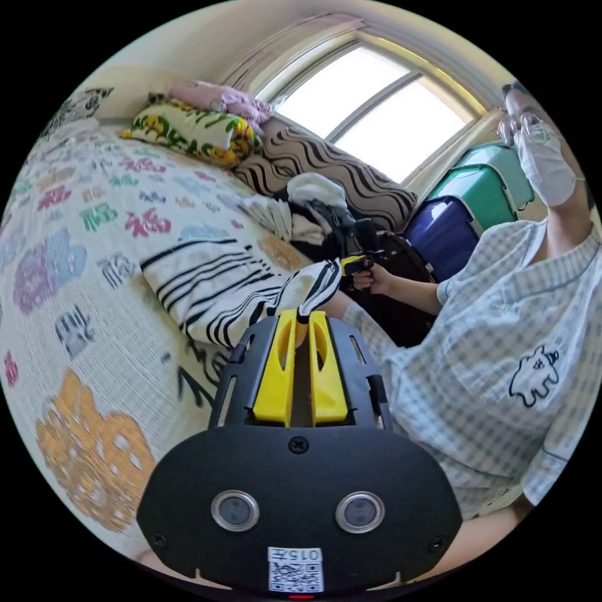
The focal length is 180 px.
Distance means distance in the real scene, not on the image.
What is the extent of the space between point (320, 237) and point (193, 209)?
578mm

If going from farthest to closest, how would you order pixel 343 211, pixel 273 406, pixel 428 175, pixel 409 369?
1. pixel 428 175
2. pixel 343 211
3. pixel 409 369
4. pixel 273 406

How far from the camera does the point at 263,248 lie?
638 millimetres

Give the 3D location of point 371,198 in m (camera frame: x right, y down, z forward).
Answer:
(0.456, -0.729, 1.000)

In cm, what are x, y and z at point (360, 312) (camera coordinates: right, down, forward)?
(18.9, 2.0, 57.1)

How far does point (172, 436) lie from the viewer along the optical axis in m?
0.165

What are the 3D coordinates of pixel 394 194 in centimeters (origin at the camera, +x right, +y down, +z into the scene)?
(61.3, -75.5, 94.7)

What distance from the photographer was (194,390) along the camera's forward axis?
23.2 cm

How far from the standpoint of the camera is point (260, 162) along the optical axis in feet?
3.449

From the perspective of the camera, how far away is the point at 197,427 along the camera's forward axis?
0.198 m

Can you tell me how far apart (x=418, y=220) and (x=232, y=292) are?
1.185 meters

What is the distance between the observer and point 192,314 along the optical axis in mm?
289

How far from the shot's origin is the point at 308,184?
2.416 ft

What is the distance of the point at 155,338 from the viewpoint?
23.4 cm

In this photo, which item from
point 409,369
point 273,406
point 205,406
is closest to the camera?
point 273,406

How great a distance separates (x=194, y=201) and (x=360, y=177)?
1040 millimetres

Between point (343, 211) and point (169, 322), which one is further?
point (343, 211)

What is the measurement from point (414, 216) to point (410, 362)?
3.869ft

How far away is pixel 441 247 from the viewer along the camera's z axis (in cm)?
72.7

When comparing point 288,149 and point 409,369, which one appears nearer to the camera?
point 409,369

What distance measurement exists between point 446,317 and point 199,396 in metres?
0.469

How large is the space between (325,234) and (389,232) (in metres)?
0.498

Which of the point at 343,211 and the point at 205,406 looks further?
the point at 343,211
